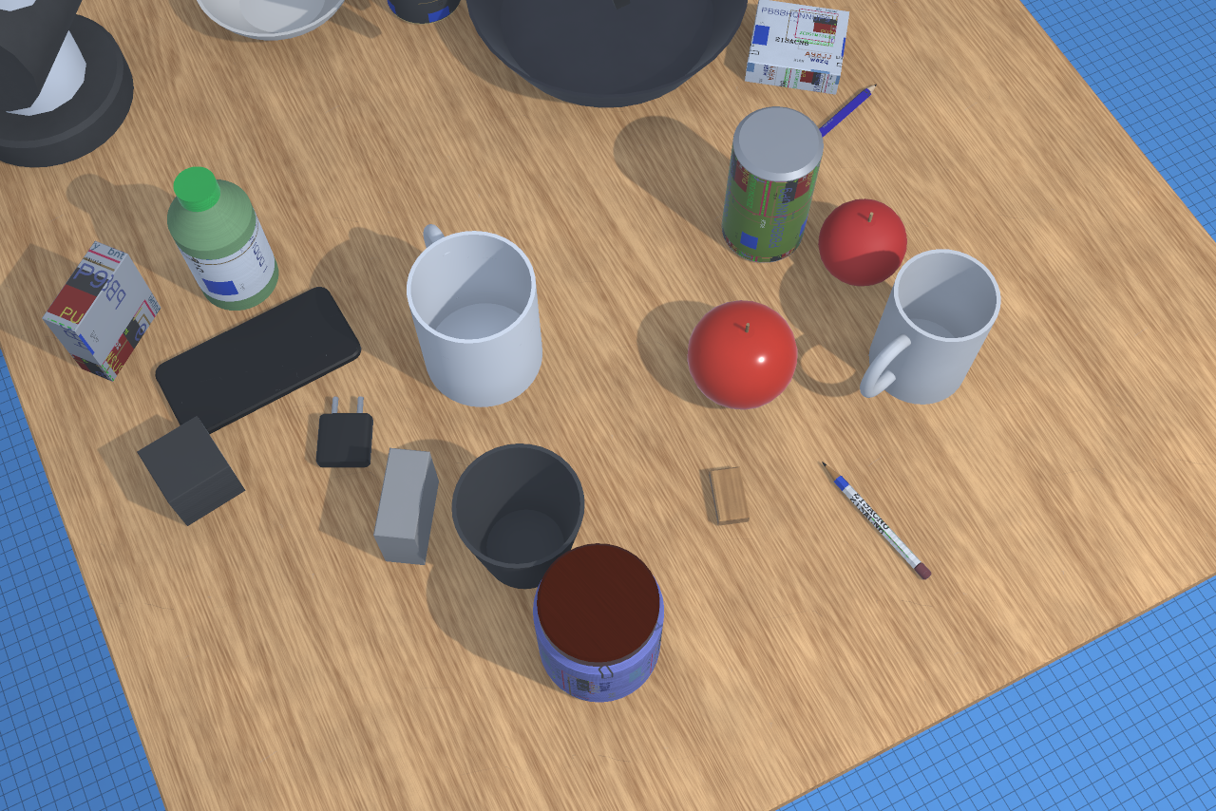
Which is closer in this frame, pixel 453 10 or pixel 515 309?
pixel 515 309

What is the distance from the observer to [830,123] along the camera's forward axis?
44.84 inches

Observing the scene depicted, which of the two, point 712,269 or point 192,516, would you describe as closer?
point 192,516

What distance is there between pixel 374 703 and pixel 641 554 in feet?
0.704

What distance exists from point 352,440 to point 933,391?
1.419ft

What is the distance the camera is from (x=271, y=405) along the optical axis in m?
1.039

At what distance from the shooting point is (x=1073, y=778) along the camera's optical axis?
1.564m

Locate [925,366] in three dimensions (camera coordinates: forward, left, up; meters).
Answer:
(0.983, -0.228, 0.028)

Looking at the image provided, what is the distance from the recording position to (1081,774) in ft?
5.135

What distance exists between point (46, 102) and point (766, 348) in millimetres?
614

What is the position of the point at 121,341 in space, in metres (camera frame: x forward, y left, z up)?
(1.037, 0.369, 0.049)

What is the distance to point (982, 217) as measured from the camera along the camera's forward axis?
1.109 m

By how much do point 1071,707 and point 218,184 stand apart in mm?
1143

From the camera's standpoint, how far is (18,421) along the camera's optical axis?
175.5cm

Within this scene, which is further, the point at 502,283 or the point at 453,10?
the point at 453,10

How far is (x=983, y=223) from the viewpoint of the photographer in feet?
3.630

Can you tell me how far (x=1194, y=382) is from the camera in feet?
3.432
